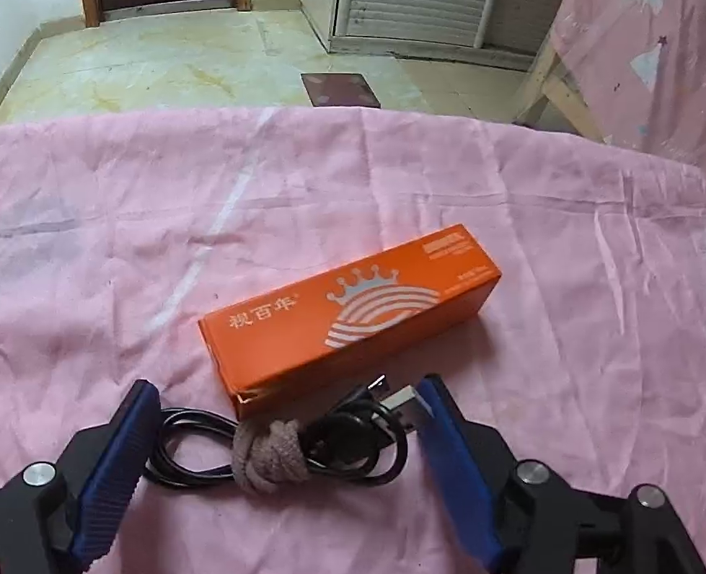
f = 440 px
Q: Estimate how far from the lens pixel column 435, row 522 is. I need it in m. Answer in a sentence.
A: Pixel column 435, row 522 has a depth from the camera of 0.11m.
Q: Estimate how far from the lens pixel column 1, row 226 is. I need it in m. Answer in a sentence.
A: Pixel column 1, row 226 has a depth from the camera of 0.14m.
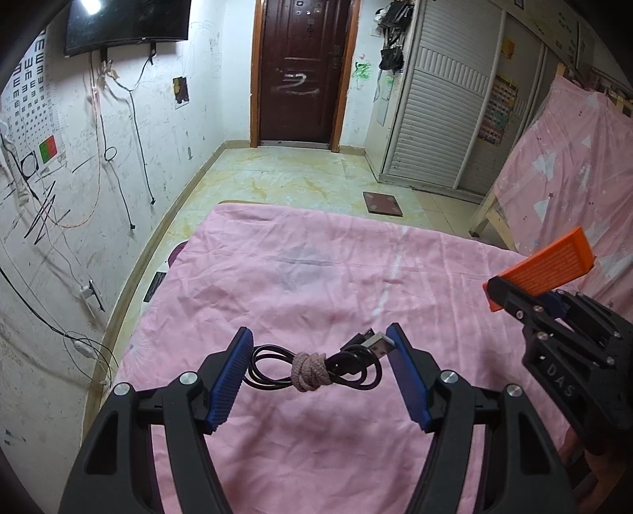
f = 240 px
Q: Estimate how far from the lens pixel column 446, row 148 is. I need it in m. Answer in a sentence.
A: Pixel column 446, row 148 has a depth from the camera of 1.65m.
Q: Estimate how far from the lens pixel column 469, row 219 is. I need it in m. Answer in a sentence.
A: Pixel column 469, row 219 has a depth from the camera of 1.78m.
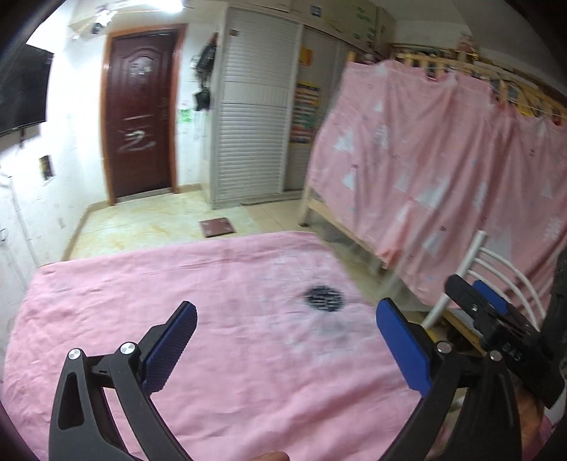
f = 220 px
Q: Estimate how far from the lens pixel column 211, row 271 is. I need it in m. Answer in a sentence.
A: Pixel column 211, row 271 has a depth from the camera of 0.30m.
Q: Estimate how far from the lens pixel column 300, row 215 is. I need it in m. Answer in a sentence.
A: Pixel column 300, row 215 has a depth from the camera of 1.98m.
